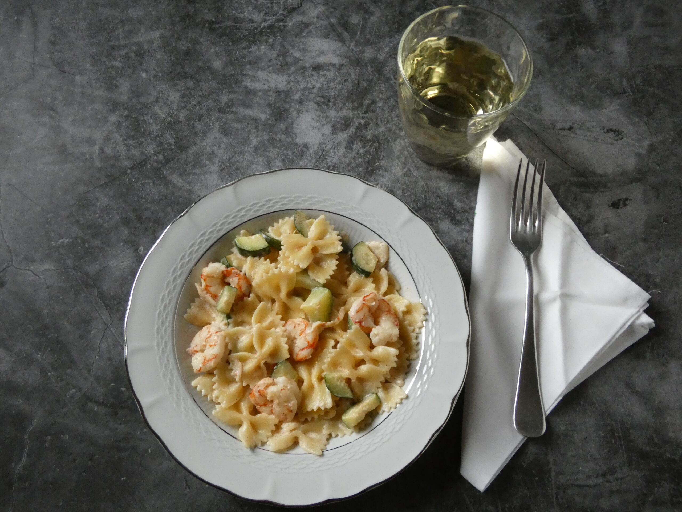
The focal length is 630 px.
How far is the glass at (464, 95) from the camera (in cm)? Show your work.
Edge pixels: (449, 6), (449, 165)
True size ≈ 11.7 cm
Apparent size = 165 - 6 = 159 px
Distance = focal length × true size / apparent size = 630 × 11.7 / 159 = 46.4 cm
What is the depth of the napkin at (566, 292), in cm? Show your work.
Edge pixels: (504, 141), (484, 488)
True size ≈ 25.3 cm
Apparent size = √((504 - 484)² + (488 - 141)²) = 348 px
Distance = focal length × true size / apparent size = 630 × 25.3 / 348 = 45.8 cm
